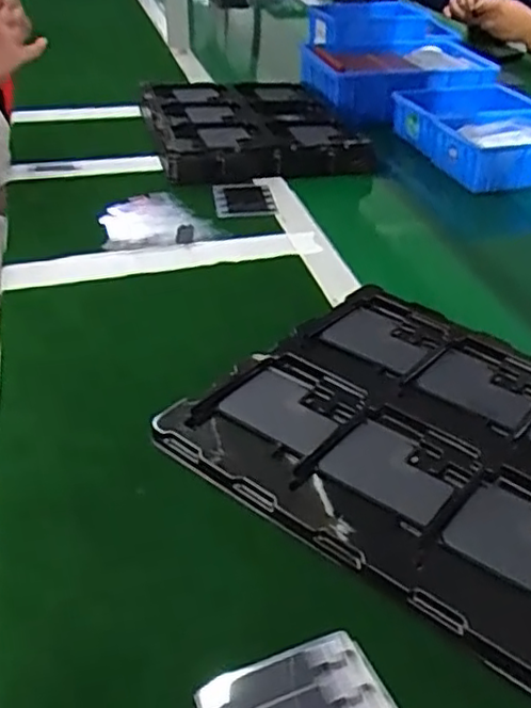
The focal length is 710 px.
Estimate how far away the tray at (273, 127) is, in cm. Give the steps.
Edges: (152, 135), (367, 137)
Physical size: about 30.5 cm
Apparent size = sqrt((367 - 152)^2 + (137 - 135)^2) = 215 px
Depth = focal length * physical size / apparent size = 710 * 30.5 / 215 = 100.7 cm
